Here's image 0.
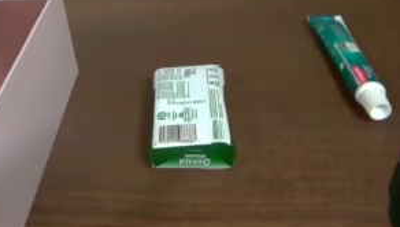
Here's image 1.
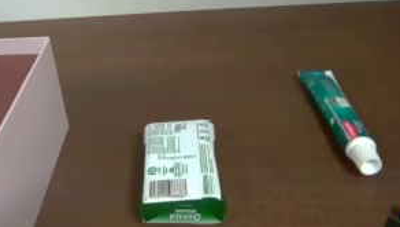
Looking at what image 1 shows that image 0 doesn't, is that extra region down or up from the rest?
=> Up.
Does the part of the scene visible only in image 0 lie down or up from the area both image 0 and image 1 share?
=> Down.
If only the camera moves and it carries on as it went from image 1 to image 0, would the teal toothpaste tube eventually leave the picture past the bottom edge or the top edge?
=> The top edge.
